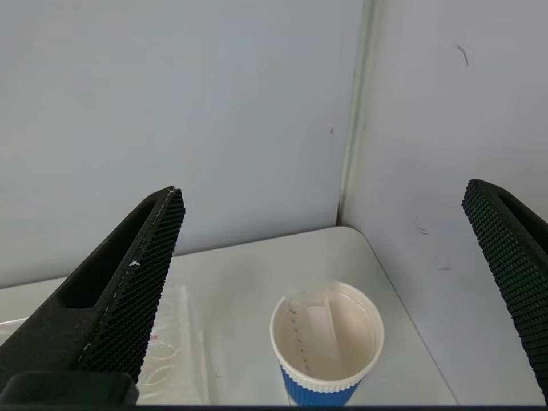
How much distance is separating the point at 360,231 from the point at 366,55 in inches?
7.84

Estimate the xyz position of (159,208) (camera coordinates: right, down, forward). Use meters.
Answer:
(-0.034, 0.001, 0.113)

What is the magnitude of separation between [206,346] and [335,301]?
0.138 meters

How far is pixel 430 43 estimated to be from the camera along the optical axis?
9.66 inches

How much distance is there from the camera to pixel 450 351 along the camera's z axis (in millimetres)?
293

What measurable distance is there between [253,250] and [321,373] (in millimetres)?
198

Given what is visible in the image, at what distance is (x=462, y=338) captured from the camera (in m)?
0.272

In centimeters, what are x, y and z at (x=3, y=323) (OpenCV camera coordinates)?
(-25.2, 11.1, 35.7)

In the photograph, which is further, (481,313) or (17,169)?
(17,169)

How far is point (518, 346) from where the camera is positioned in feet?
0.705

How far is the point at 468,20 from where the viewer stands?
8.22 inches

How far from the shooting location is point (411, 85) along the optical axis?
27.7 cm

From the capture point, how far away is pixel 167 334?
345 millimetres

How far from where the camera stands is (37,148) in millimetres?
320

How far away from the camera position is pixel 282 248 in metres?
0.426

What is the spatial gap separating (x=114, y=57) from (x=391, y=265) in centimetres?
31.0

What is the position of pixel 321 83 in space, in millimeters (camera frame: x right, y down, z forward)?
(45, -113, 343)

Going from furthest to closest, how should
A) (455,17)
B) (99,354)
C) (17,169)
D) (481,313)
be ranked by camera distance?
(17,169), (481,313), (455,17), (99,354)

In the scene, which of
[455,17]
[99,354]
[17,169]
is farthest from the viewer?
[17,169]

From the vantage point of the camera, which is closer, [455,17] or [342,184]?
[455,17]

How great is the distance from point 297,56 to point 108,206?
231mm

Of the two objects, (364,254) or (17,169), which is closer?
(17,169)

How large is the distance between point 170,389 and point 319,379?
14.0 centimetres
